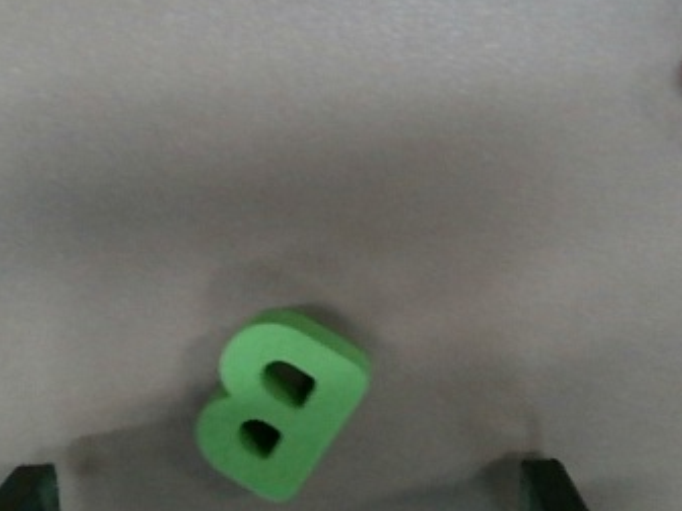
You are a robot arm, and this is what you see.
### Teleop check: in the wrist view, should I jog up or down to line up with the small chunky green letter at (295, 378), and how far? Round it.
3 cm up

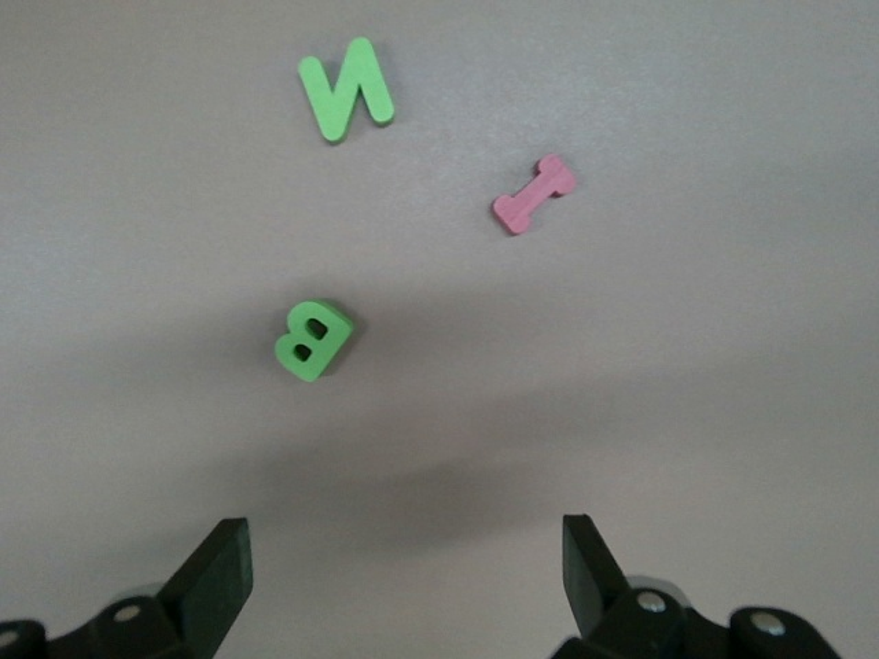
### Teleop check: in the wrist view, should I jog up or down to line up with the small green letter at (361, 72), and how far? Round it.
15 cm up

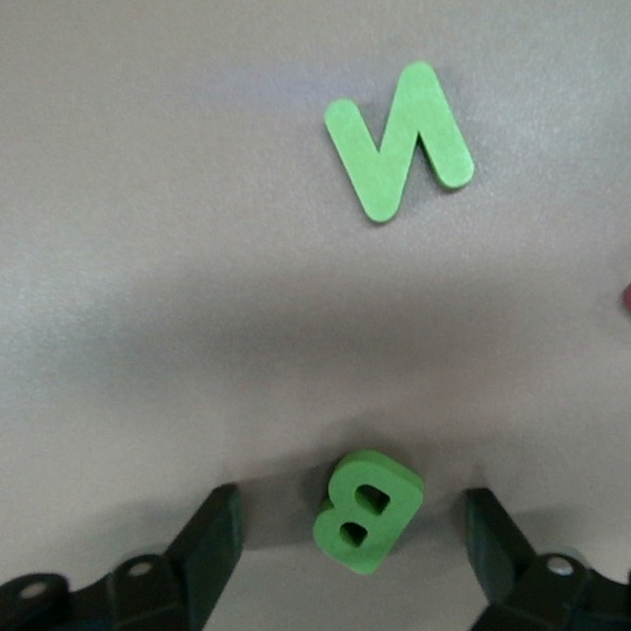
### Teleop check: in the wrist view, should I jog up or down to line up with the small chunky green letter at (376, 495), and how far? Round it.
1 cm up

